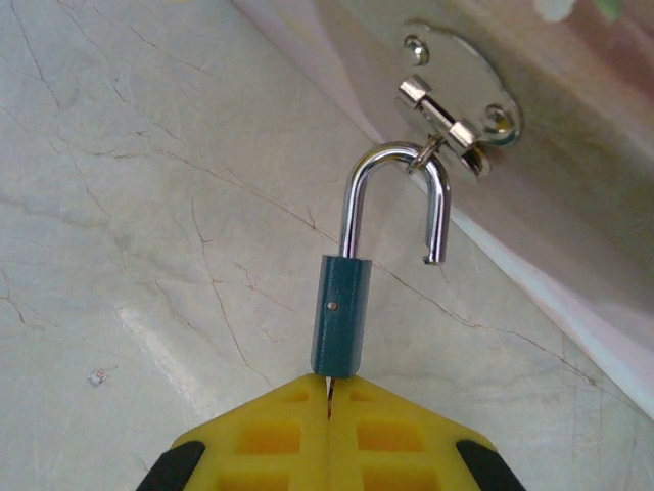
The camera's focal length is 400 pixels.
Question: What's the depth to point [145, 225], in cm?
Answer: 14.5

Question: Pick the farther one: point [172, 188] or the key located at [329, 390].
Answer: point [172, 188]

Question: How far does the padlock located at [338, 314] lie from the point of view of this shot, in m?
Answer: 0.083

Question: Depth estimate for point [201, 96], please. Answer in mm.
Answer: 149

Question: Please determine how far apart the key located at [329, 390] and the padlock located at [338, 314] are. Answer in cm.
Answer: 1.6

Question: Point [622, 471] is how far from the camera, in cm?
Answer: 11.3

